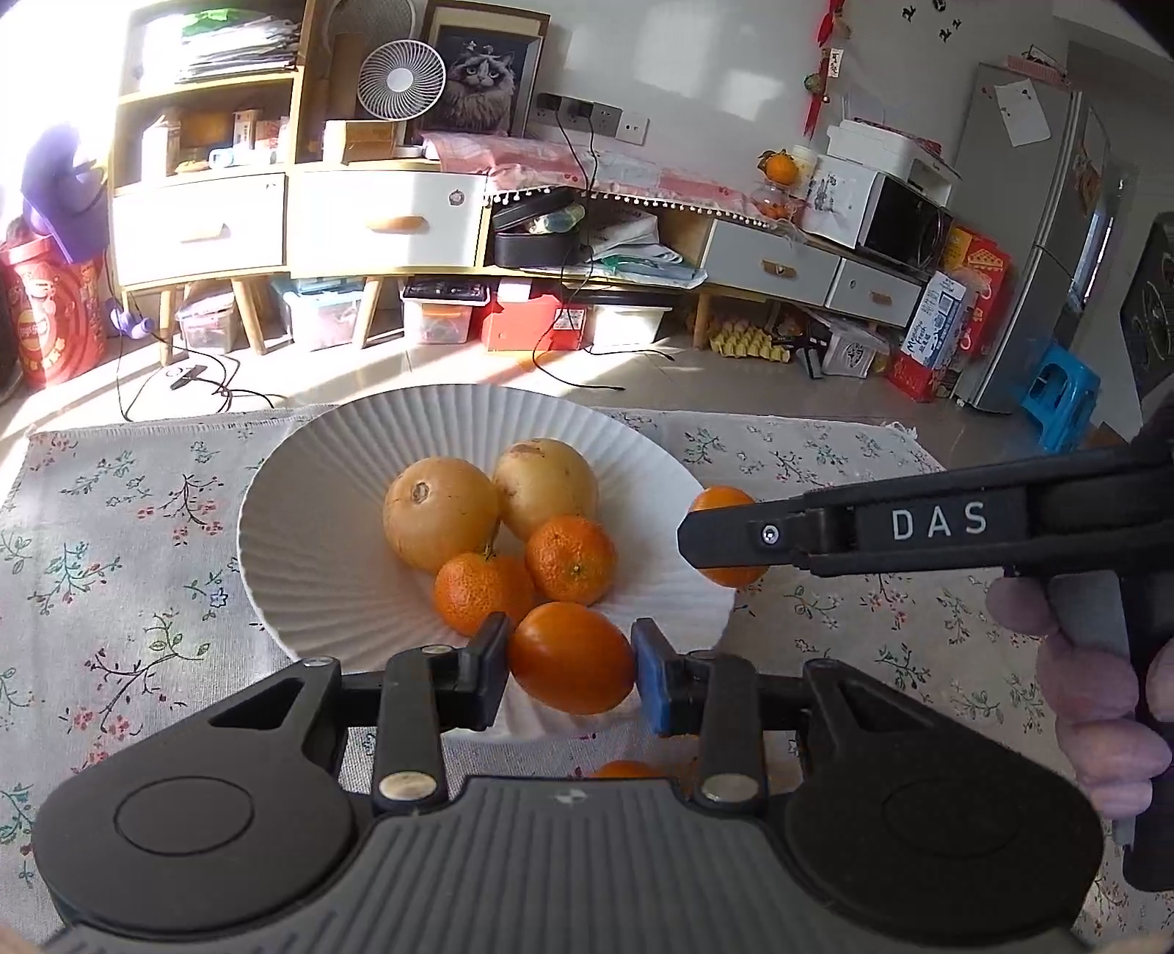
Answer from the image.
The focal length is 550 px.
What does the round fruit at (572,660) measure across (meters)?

~0.033 meters

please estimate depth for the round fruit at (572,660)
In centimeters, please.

~13.1 centimeters

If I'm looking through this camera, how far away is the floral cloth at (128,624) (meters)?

~0.165 meters

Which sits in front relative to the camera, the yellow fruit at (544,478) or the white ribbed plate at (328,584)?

The white ribbed plate

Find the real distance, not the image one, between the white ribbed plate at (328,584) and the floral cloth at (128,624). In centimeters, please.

~9.6 centimeters

